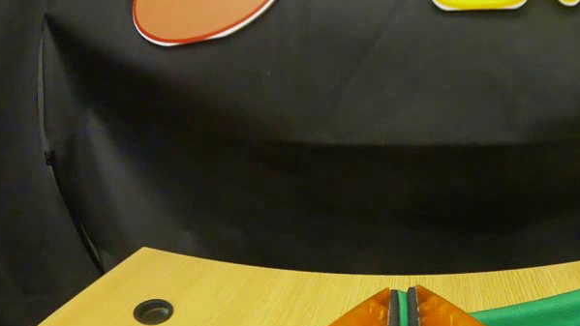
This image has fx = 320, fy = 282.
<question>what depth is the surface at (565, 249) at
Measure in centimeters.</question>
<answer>About 26.4cm</answer>
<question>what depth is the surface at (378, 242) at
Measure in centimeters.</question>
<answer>About 36.2cm</answer>
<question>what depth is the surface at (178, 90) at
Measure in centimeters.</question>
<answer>About 38.1cm</answer>
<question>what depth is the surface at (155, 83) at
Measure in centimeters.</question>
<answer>About 39.4cm</answer>
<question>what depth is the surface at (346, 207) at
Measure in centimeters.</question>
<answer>About 35.8cm</answer>
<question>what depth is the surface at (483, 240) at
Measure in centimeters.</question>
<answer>About 30.9cm</answer>
